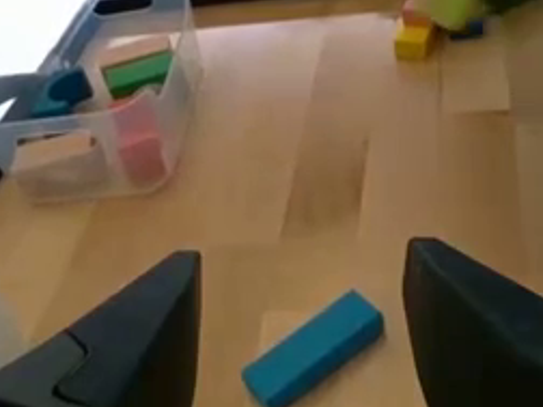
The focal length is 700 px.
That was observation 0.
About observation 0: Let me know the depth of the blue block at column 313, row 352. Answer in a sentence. The blue block at column 313, row 352 sits about 36.1 cm away.
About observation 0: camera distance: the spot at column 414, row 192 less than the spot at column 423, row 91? Yes
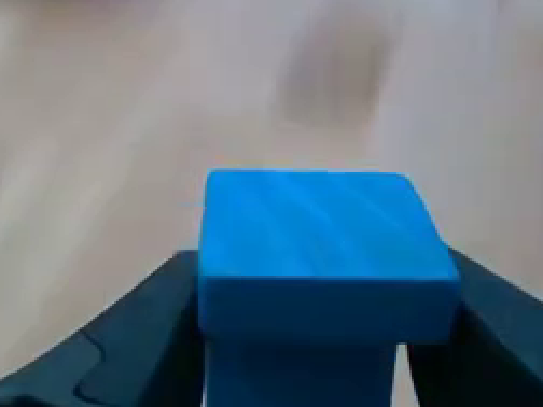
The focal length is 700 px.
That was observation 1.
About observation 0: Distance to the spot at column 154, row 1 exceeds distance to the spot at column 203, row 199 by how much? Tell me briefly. About 19.2 cm further away.
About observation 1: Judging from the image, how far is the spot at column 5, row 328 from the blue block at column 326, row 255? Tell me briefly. Close to 22.1 cm.
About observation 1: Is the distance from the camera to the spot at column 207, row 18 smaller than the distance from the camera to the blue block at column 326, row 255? No
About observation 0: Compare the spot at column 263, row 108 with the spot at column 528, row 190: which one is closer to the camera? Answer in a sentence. Pretty sure it's the spot at column 528, row 190.
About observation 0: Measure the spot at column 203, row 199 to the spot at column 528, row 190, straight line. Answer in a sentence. I'd say 20.6 cm.
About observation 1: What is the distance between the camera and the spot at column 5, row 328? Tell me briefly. Close to 27.1 cm.
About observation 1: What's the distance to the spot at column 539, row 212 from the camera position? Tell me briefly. 32.2 cm or so.
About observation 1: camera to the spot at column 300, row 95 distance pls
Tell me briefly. Roughly 34.8 cm from the viewpoint.
